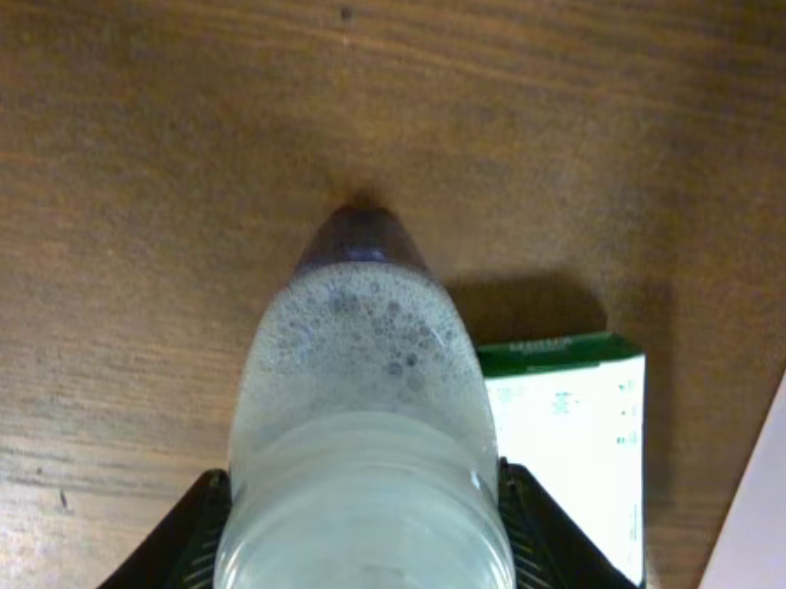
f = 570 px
Q: Check whether the carton at (x=570, y=429) sits less than 20 centimetres away from the jaw tips. Return a boolean.
A: True
